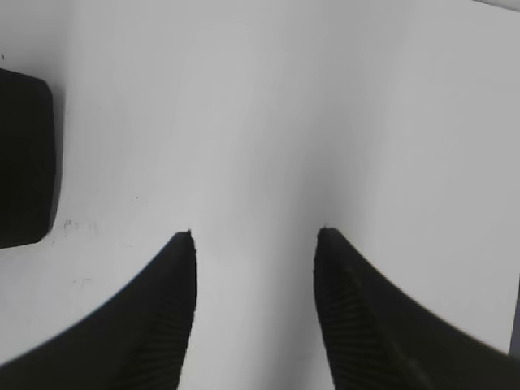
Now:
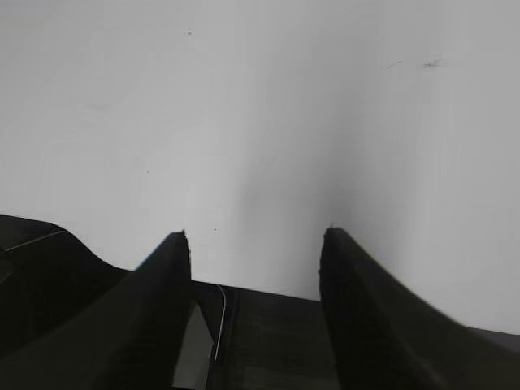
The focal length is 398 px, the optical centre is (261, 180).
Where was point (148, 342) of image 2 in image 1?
on the gripper
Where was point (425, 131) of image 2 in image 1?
out of view
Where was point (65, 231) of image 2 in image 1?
out of view
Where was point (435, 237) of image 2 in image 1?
out of view
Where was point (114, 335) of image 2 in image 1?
on the gripper
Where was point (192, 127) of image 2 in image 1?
out of view
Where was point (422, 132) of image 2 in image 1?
out of view
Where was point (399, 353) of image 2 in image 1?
on the gripper
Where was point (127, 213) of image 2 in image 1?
out of view
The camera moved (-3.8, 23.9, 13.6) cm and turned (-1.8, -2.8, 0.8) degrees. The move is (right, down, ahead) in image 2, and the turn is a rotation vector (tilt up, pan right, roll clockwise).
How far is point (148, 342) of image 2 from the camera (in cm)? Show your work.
Match in image 1: it moves with the camera, so can't triangulate
Depth by eye ≈ 7.7 cm
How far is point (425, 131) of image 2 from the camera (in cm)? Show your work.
Match in image 1: out of view, so can't triangulate
Depth by eye ≈ 27.5 cm
